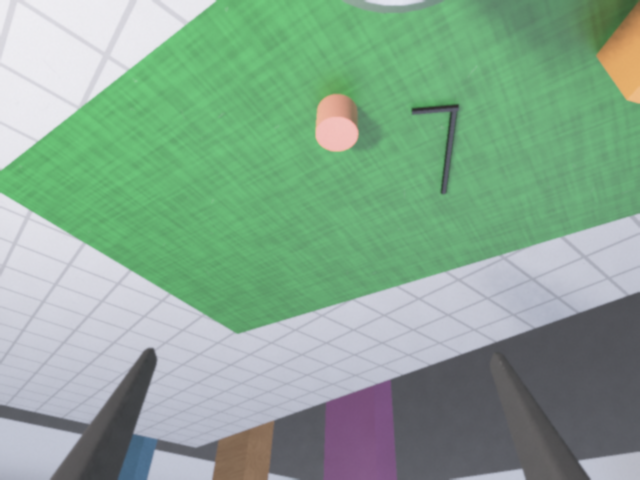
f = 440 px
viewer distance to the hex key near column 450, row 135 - 301 millimetres
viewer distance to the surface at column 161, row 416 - 855 millimetres
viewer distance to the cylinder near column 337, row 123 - 273 millimetres
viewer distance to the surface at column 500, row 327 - 522 millimetres
